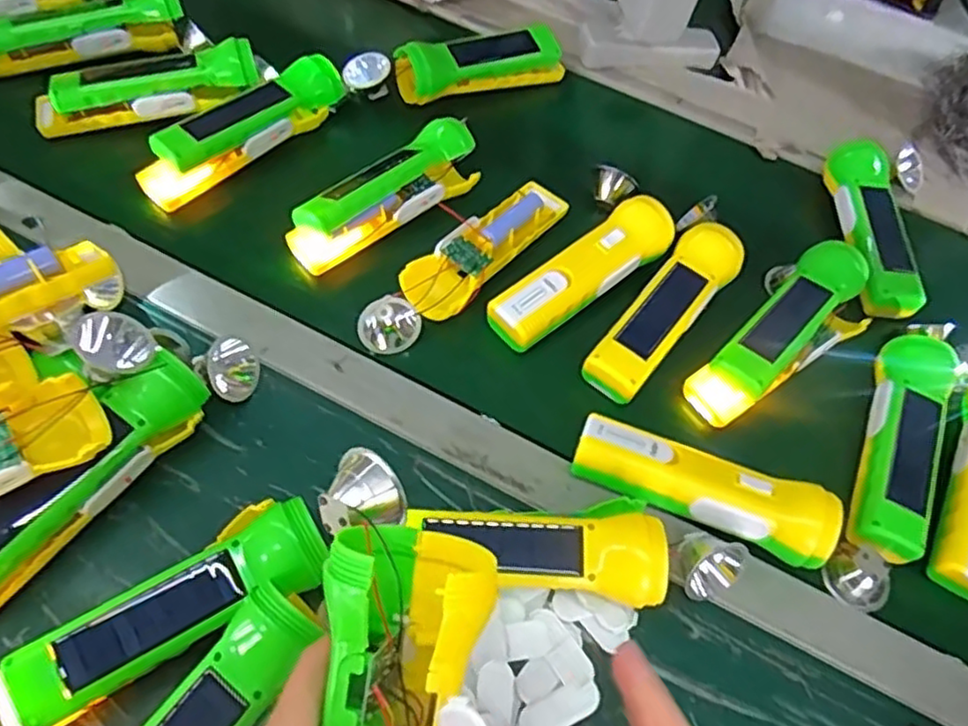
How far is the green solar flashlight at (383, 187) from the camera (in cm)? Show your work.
Endpoints: (291, 254), (474, 138)
Physical size ≈ 17.6 cm
Size in pixels = sqrt((474 - 291)^2 + (254 - 138)^2) = 217 px
Focal length ≈ 690 px
Distance = focal length * physical size / size in pixels = 690 * 17.6 / 217 = 56.0 cm
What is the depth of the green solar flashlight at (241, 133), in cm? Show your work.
Endpoints: (139, 186), (337, 70)
Physical size ≈ 19.3 cm
Size in pixels = sqrt((337 - 139)^2 + (186 - 70)^2) = 229 px
Distance = focal length * physical size / size in pixels = 690 * 19.3 / 229 = 58.2 cm
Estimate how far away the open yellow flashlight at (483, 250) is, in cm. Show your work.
Endpoints: (415, 311), (546, 189)
Physical size ≈ 14.2 cm
Size in pixels = sqrt((546 - 415)^2 + (311 - 189)^2) = 179 px
Distance = focal length * physical size / size in pixels = 690 * 14.2 / 179 = 54.7 cm
